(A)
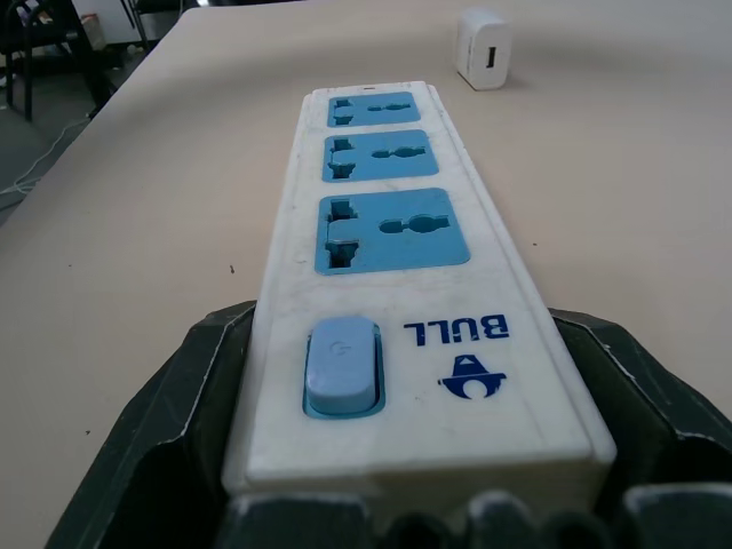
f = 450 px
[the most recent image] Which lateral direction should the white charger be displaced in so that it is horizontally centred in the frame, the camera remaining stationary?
left
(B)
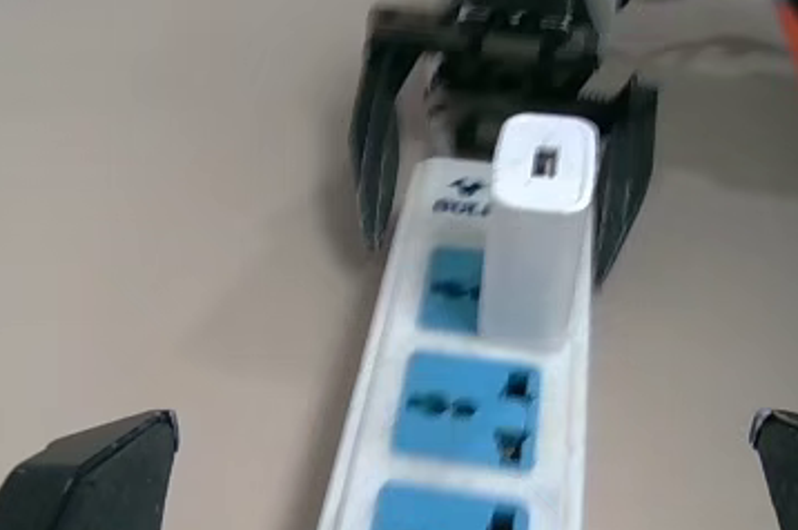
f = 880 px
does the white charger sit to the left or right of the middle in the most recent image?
right
